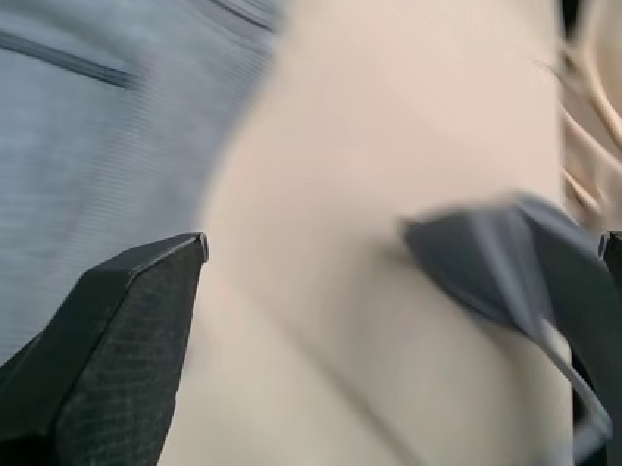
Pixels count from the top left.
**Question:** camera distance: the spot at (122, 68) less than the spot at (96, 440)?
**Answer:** No

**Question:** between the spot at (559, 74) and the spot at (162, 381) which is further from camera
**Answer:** The spot at (559, 74)

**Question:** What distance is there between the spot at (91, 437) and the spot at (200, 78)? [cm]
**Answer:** 15.4 centimeters

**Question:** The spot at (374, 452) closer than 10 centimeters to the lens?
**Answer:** No

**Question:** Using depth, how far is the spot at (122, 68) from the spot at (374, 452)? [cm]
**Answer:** 15.2 centimeters

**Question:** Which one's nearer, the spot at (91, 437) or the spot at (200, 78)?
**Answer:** The spot at (91, 437)

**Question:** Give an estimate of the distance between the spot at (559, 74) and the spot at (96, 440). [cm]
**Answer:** 39.5 centimeters

